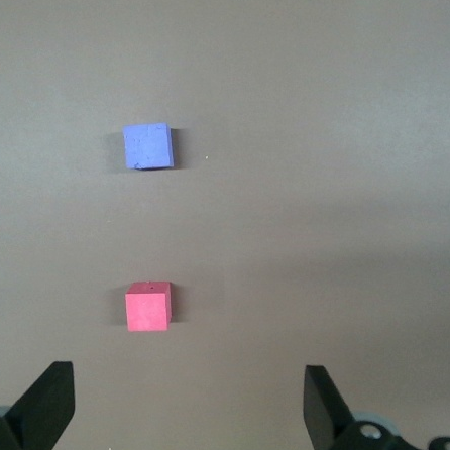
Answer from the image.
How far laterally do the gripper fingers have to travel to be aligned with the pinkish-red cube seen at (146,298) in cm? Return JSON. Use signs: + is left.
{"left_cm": 9}

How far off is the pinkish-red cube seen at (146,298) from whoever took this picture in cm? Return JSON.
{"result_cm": 58}

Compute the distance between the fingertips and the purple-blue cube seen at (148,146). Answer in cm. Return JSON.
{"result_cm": 44}

